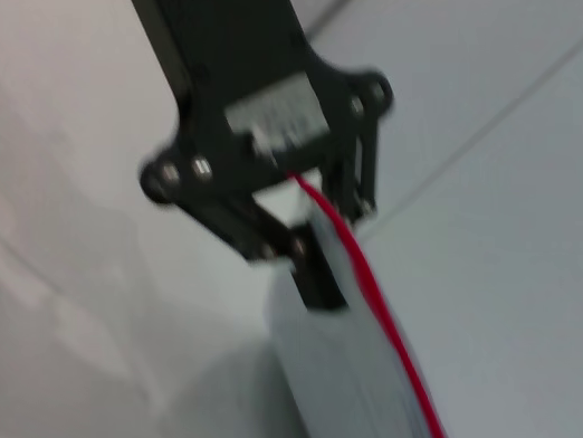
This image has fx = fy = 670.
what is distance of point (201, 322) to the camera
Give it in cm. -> around 38.2cm
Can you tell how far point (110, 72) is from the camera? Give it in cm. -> around 53.2cm
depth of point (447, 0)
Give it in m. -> around 0.867m
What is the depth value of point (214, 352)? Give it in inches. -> around 14.6in
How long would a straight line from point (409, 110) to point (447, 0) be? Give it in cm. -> around 15.6cm
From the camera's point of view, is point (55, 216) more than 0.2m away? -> yes
